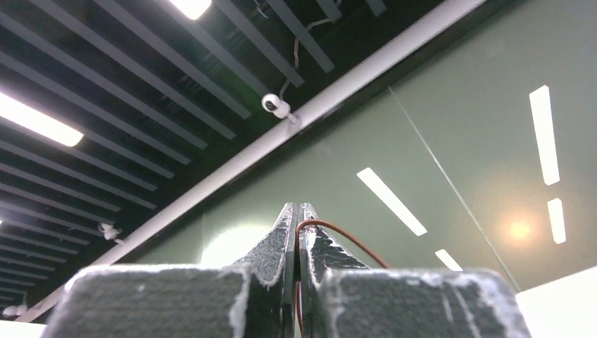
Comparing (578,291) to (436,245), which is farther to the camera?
(436,245)

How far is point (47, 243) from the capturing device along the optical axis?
272.2cm

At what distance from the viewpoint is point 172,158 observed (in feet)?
8.238

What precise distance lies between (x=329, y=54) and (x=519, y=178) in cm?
160.1

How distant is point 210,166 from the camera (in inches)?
99.00

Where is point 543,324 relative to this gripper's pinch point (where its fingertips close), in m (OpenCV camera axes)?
(0.445, 0.266, 0.407)

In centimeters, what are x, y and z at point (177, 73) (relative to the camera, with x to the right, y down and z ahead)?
(-87.8, -67.0, 210.3)

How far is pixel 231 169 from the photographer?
82.11 inches

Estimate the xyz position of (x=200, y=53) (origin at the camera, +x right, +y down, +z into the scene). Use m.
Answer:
(-0.680, -0.772, 2.012)

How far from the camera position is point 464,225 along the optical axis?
84.9 centimetres

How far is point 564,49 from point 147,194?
9.566 feet

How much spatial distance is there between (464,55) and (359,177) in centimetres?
62.0

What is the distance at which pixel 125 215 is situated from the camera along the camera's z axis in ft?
9.190

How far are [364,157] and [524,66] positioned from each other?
604 mm

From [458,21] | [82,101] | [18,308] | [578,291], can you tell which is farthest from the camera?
[18,308]

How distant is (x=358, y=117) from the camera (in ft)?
4.468

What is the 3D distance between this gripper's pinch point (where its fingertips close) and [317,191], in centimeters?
113.4

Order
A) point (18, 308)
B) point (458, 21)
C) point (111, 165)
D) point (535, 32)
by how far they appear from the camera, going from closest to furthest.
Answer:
point (535, 32) → point (458, 21) → point (111, 165) → point (18, 308)

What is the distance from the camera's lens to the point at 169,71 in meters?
2.066

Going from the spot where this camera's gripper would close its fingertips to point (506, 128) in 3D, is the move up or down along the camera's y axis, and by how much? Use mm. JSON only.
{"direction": "up", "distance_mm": 144}

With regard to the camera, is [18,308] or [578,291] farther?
[18,308]

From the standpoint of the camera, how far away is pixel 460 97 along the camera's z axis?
3.509ft

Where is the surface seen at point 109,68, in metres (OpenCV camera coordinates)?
(-1.217, -0.636, 1.891)

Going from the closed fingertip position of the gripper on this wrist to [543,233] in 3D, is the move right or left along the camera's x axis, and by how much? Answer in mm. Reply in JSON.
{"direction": "right", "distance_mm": 586}

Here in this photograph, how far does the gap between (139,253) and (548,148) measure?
232.2cm

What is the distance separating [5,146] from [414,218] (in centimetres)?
261.6

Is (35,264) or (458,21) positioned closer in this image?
(458,21)
